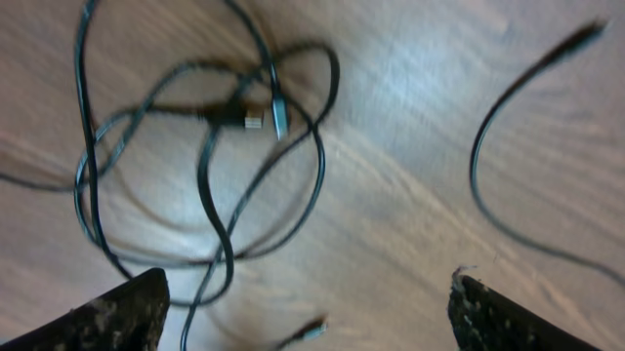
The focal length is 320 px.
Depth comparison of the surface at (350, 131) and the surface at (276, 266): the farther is the surface at (276, 266).
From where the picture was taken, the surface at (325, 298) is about 31.2 centimeters away.
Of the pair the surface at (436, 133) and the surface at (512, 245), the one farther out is the surface at (512, 245).
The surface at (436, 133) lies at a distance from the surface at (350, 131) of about 6.7 centimeters.
